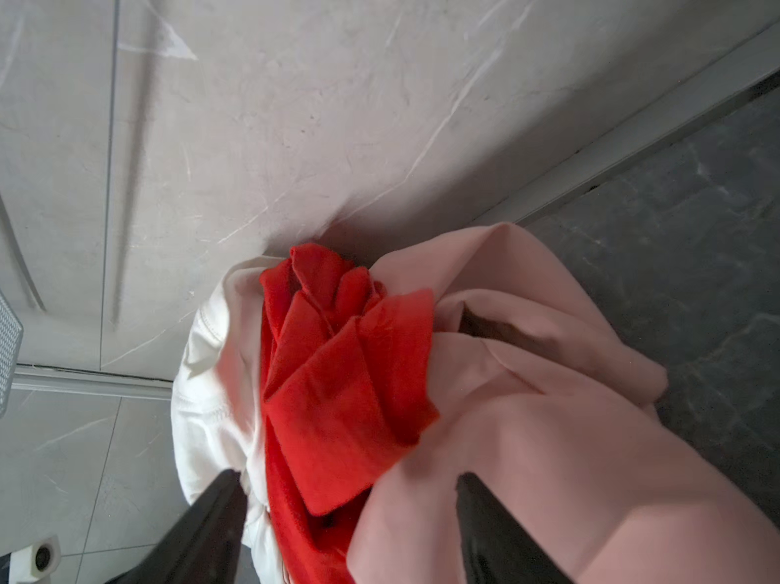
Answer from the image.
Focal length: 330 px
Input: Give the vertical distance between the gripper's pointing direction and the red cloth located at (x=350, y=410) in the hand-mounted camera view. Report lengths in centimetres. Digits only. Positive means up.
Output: +1.2
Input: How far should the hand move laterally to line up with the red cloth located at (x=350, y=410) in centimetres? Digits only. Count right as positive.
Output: +0.2
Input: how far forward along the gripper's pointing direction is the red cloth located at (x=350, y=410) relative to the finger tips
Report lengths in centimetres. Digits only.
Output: 1.6
